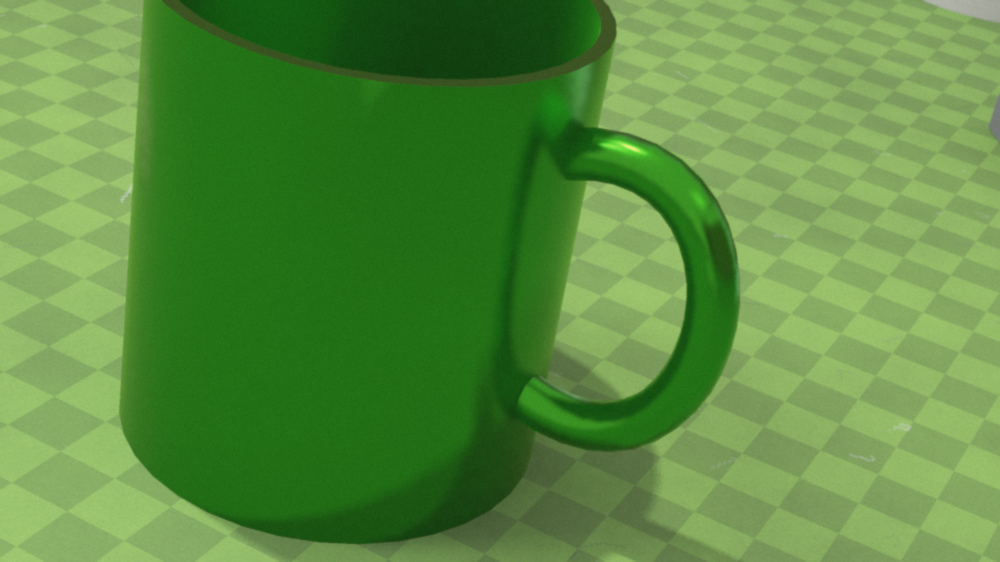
Need the farther of the spot at column 369, row 24 and the mug at column 383, row 257 from the camera.
=> the spot at column 369, row 24
What's the camera depth reading for the spot at column 948, row 48? Measure in m.
=> approximately 0.636 meters
Estimate how far from the lens the spot at column 351, row 475 is. Measure in m.
=> approximately 0.320 meters
what is distance of the spot at column 310, row 247 to the camera
Measure in m.
=> approximately 0.297 meters
From the camera, how far is the spot at column 733, row 524? Measure in m.
=> approximately 0.354 meters
How far does the spot at column 119, row 346 lie from the point of view of this shot? Measure in m.
=> approximately 0.375 meters
